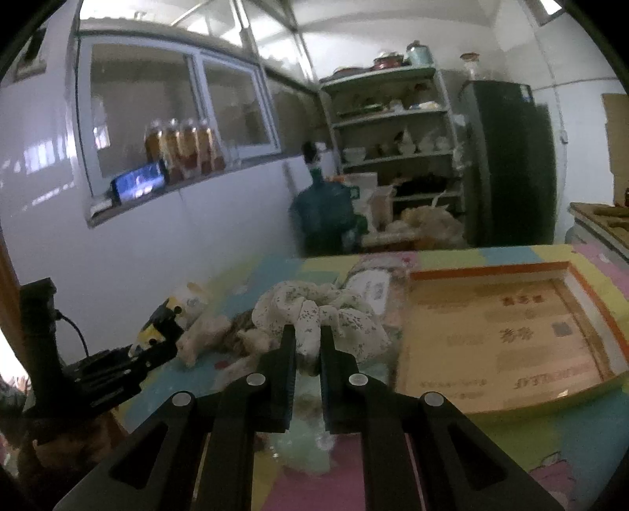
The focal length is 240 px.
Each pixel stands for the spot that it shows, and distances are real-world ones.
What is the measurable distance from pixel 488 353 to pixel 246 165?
85.8 centimetres

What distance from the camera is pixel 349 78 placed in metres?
1.444

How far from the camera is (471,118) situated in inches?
51.30

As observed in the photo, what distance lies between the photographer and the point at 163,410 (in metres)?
0.057

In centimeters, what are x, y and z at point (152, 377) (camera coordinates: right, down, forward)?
(-25.5, 17.6, 30.3)

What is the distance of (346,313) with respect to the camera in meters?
0.141

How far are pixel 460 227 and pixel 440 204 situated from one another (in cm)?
96.8

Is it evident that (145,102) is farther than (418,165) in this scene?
No

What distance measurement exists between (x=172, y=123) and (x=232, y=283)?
45.7 centimetres

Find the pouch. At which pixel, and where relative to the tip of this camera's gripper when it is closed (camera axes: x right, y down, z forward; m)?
[157,330], offset (-0.143, 0.022, 0.060)

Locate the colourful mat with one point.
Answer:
(511, 436)

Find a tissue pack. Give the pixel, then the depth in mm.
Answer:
(370, 283), 290 mm

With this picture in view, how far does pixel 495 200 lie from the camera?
4.426ft

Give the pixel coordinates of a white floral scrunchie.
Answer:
[315, 315]

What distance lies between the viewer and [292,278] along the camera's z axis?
0.492m

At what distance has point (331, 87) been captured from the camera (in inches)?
62.46

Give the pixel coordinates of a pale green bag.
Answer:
[307, 444]

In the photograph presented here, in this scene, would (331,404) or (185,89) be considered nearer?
(331,404)

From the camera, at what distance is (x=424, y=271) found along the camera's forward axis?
329 millimetres

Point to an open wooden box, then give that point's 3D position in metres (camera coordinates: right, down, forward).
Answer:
(503,334), at (0.225, 0.077, 0.207)

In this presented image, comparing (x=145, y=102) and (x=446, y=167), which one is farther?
(x=446, y=167)

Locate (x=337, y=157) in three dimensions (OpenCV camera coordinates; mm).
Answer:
(221, -891, 1793)

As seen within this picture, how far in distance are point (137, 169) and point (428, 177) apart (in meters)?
1.986
